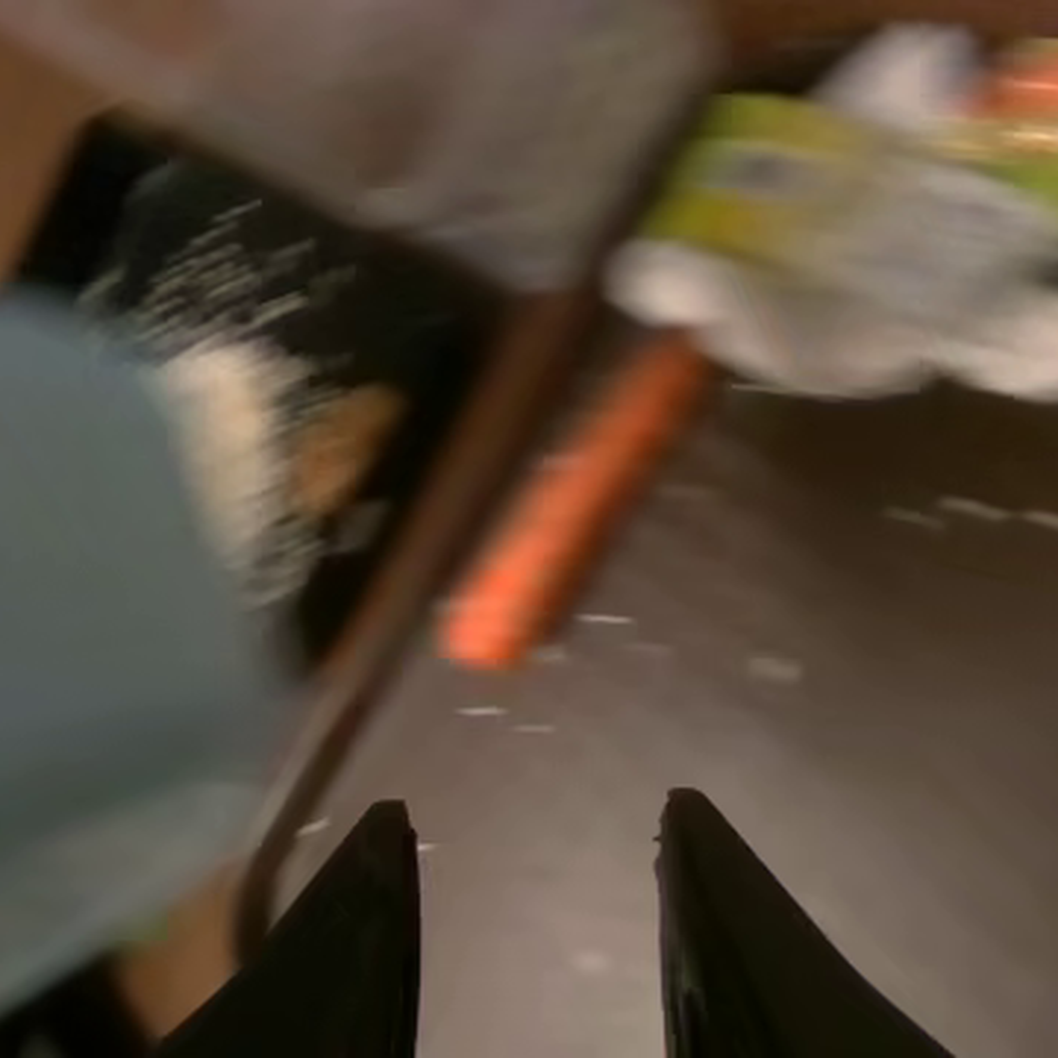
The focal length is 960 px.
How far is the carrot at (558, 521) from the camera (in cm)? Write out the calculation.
Actual size ≈ 13.1 cm
Edges: (464, 663), (683, 336)
Apparent size = sqrt((683 - 464)^2 + (663 - 336)^2) = 394 px
Distance from the camera = focal length * actual size / apparent size = 960 * 13.1 / 394 = 31.9 cm
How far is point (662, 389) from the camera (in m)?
0.312
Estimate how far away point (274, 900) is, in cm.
37.7
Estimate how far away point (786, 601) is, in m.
0.295
